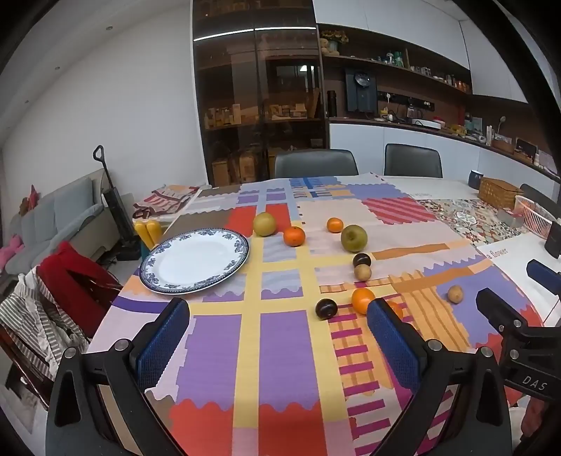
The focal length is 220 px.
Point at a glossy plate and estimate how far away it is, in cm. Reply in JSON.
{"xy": [191, 262], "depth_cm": 38.1}
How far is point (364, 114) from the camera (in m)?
1.454
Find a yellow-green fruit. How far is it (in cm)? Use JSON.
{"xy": [263, 222], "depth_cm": 43.1}
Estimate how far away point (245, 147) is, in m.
1.407
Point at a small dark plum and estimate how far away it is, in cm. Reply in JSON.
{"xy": [326, 307], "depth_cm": 25.0}
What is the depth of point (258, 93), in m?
1.173
